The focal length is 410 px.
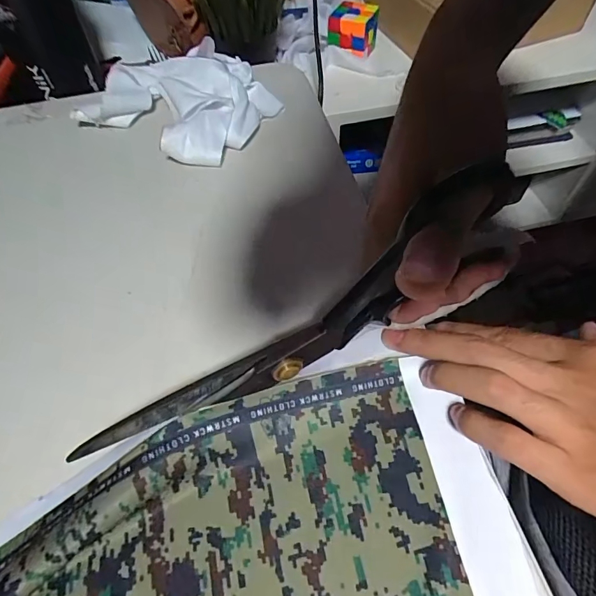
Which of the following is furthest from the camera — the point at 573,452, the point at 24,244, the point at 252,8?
the point at 252,8

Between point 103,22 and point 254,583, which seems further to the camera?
point 103,22

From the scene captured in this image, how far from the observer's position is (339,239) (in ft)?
0.93

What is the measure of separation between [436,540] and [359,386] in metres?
0.08

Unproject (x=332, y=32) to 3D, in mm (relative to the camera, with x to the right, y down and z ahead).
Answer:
(47, -368, 571)

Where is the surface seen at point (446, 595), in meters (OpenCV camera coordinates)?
(0.062, 0.125, 0.173)

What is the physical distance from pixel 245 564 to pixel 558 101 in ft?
2.76

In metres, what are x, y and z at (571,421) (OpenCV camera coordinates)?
(0.116, 0.052, 0.174)

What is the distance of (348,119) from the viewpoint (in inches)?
21.49

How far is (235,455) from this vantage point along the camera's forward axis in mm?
208

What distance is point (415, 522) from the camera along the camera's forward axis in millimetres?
189

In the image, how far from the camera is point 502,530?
0.609 ft

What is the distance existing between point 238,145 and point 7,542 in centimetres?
29.2

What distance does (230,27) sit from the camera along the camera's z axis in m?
0.48

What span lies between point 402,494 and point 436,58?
203 mm

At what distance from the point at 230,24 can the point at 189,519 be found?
1.657ft

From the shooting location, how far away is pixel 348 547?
0.609 ft

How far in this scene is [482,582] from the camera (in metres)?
0.18

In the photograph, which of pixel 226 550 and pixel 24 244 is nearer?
pixel 226 550

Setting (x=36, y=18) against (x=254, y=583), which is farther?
(x=36, y=18)

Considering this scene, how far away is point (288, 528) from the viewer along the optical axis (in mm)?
192

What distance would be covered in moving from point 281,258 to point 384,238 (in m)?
0.10

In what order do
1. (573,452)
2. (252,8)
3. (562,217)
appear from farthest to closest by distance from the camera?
1. (562,217)
2. (252,8)
3. (573,452)
